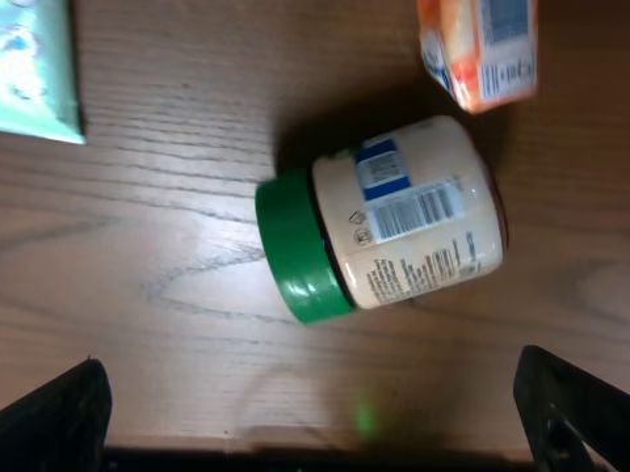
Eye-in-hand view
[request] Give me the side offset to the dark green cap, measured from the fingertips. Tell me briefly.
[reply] 6 millimeters left to line up with the dark green cap.
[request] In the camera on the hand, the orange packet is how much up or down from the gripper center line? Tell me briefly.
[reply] Nudge it 73 millimeters up.
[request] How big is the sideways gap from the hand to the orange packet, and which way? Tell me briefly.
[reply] Close to 52 millimeters right.
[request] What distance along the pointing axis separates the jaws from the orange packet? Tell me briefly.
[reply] Around 67 millimeters forward.
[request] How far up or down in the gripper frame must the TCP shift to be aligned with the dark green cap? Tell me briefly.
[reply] I'd say 12 millimeters up.
